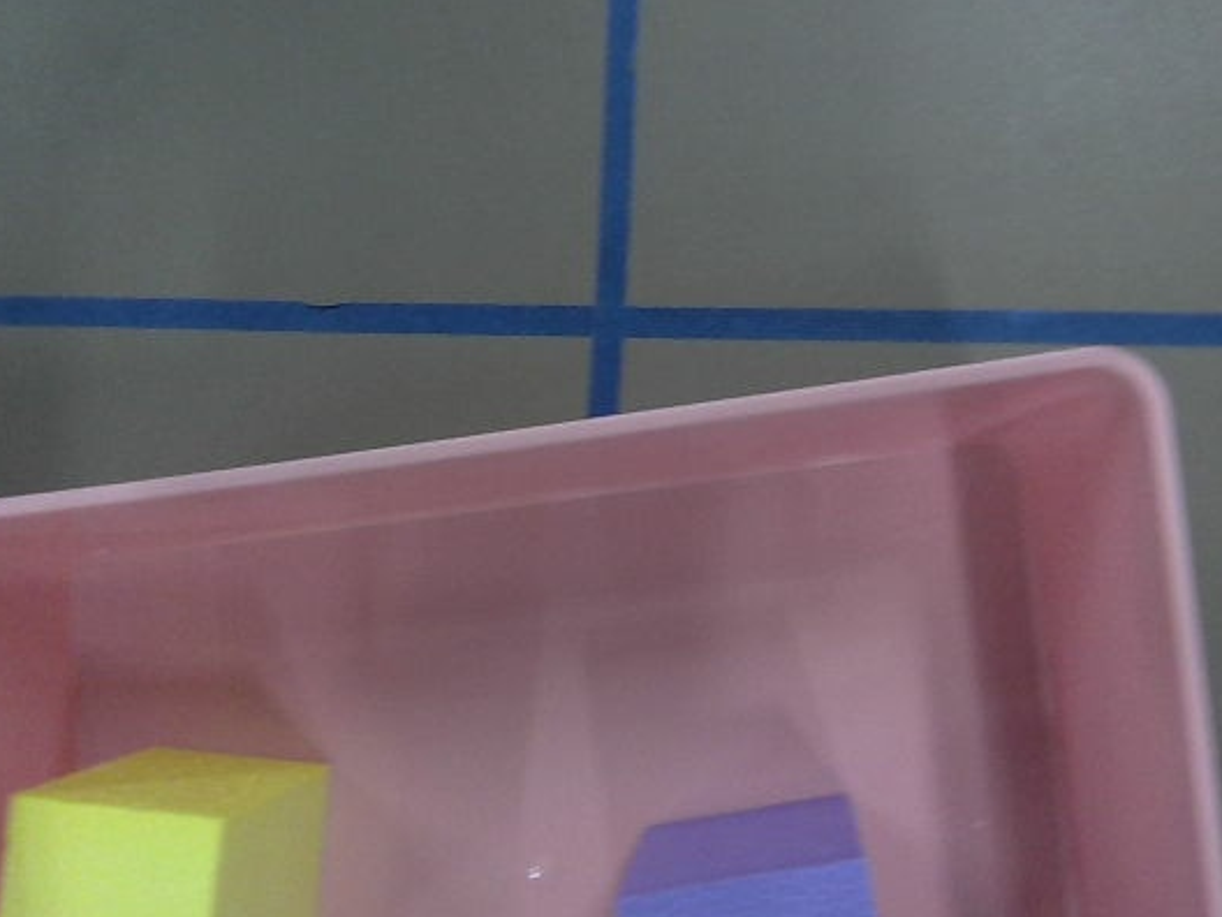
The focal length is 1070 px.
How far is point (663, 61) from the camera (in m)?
0.347
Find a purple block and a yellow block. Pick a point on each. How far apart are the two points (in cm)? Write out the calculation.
Purple block: at (757, 901), depth ≈ 25.3 cm
Yellow block: at (151, 874), depth ≈ 26.8 cm
Gap across the image ≈ 15.2 cm
Depth gap = 26.8 - 25.3 = 1.5 cm
Distance = √(gap across the image² + depth gap²) = √(15.2² + 1.5²) = 15.3 cm
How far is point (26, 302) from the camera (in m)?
0.355
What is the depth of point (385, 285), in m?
0.347
